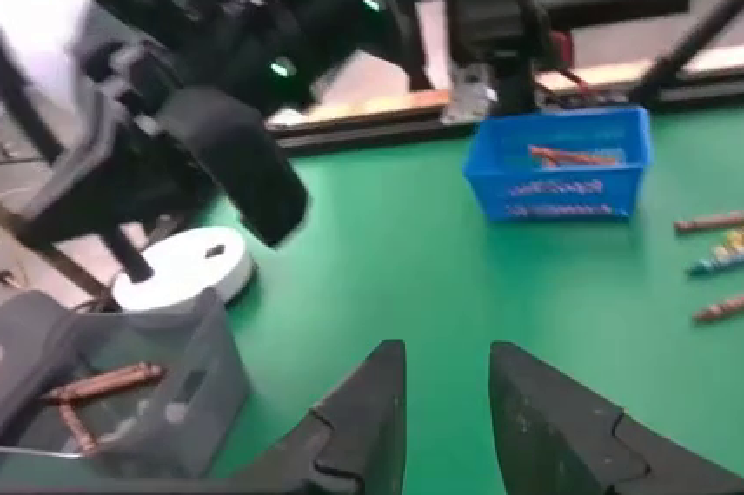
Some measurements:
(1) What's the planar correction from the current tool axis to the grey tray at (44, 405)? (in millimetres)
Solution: 288mm left and 195mm down
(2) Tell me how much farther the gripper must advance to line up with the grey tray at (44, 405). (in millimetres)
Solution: 277mm
